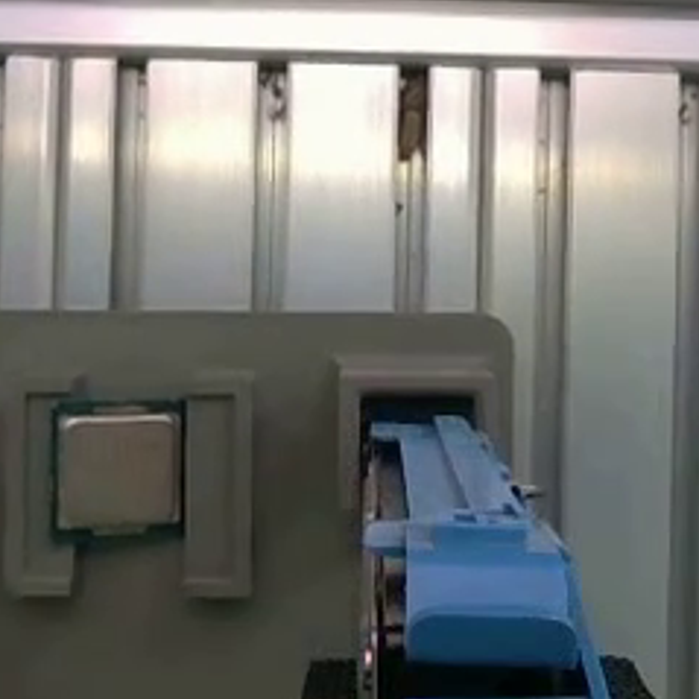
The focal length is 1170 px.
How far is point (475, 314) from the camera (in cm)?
32.1
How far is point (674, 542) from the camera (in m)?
0.330
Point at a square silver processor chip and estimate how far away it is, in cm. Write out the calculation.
Location: (124, 469)
Endpoints: (118, 407), (118, 533)
Size in pixels = 533 - 407 = 126 px
Actual size ≈ 3.3 cm
Depth = focal length * actual size / size in pixels = 1170 * 3.3 / 126 = 30.6 cm
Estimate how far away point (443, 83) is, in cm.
33.1
